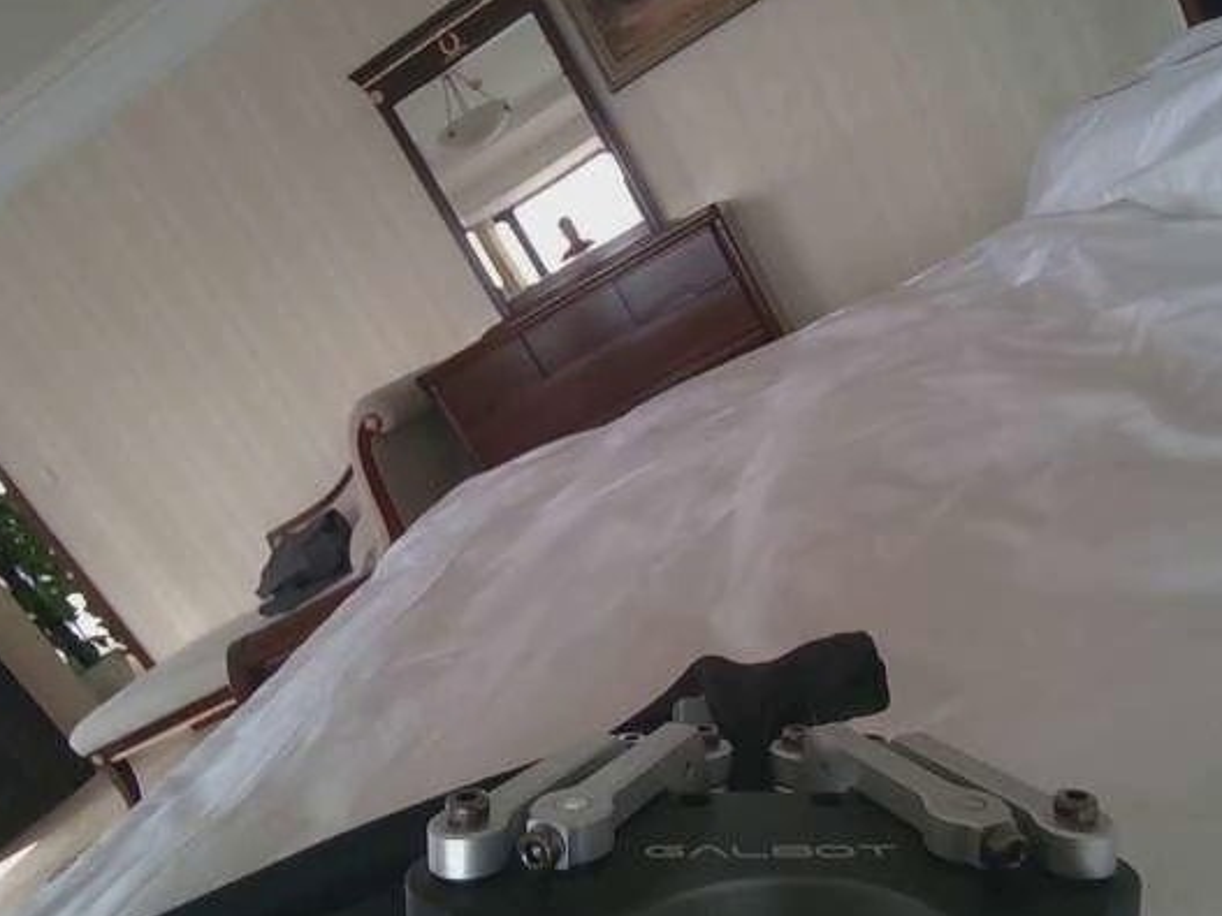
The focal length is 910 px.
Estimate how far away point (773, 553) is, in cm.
55.3
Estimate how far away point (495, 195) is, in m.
3.212
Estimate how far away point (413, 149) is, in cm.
317.6
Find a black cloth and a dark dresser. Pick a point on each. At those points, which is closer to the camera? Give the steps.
Black cloth: pixel (311, 557), depth ≈ 319.6 cm
Dark dresser: pixel (675, 307), depth ≈ 285.8 cm
Compare the depths: 285.8 < 319.6
Closer to the camera: dark dresser
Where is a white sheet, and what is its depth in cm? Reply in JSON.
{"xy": [1114, 474], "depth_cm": 43.6}
